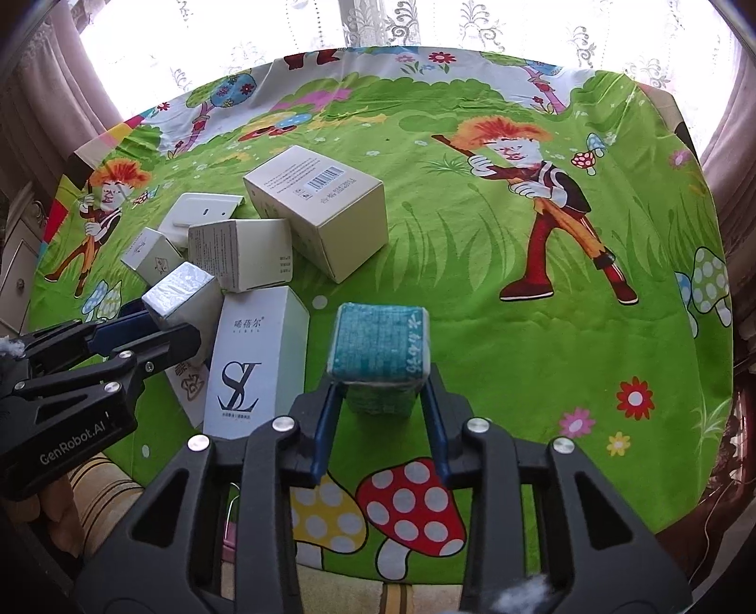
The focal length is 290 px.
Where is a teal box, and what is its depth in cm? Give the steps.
Location: (379, 353)
Edge pixels: (329, 355), (430, 362)
Span in the image = sqrt((430 - 329)**2 + (362 - 355)**2) = 101 px
Actual span ~ 3.2 cm
Distance from the camera = focal length * actual span / span in the image = 290 * 3.2 / 101 = 9.2 cm
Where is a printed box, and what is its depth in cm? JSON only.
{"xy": [334, 205], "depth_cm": 15.0}
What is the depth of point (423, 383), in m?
0.09
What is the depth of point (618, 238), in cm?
18.3
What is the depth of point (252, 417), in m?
0.11
